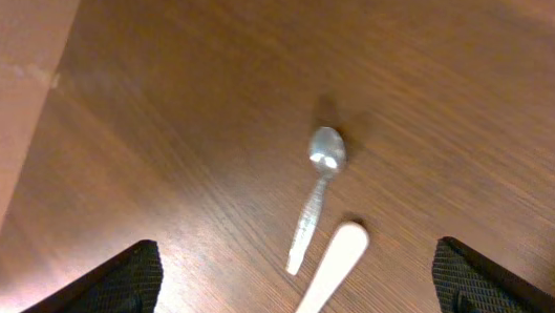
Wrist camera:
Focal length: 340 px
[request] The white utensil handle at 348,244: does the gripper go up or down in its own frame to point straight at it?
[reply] Down
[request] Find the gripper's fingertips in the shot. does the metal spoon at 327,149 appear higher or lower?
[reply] Higher
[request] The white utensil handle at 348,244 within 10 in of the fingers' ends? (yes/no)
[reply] Yes
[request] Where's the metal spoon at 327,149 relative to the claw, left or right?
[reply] Right
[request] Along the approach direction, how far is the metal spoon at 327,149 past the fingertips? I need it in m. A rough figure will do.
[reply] 0.16 m
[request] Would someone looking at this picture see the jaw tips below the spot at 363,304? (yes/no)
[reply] No
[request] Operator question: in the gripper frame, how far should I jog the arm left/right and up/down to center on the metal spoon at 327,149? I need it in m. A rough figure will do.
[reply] 0.02 m to the right, 0.05 m down
